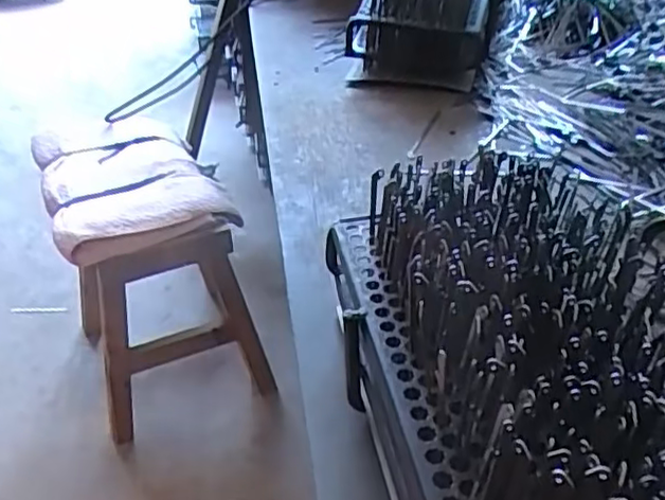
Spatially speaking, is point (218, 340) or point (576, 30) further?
point (218, 340)

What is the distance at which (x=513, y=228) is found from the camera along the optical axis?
0.338m

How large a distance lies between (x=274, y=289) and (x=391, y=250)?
32.94 inches

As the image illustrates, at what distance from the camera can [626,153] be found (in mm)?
637

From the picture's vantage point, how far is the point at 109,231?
34.37 inches

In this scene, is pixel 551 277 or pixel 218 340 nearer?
pixel 551 277

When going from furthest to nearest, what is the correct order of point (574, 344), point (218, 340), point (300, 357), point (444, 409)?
point (218, 340) → point (300, 357) → point (444, 409) → point (574, 344)

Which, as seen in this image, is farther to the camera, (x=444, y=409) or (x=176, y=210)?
(x=176, y=210)

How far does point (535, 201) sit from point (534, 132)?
354 millimetres

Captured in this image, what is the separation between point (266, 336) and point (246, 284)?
0.331 ft

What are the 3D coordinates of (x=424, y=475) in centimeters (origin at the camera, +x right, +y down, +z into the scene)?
(3.7, 9.1, 28.1)

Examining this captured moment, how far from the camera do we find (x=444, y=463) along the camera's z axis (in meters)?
0.284

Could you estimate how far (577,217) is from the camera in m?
0.353

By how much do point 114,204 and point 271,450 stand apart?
49.0 cm

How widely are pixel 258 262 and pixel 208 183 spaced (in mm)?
275

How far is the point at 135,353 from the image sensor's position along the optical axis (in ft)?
3.303

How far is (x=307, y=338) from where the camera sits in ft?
1.510

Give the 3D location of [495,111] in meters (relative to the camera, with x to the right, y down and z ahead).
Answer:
(0.169, -0.144, 0.723)

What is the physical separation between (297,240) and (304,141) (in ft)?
0.562

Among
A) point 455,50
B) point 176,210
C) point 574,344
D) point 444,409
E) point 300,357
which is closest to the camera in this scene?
point 574,344

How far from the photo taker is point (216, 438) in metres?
1.081

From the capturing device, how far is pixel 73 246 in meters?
0.911

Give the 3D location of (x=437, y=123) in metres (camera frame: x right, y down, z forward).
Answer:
(0.106, -0.127, 0.697)
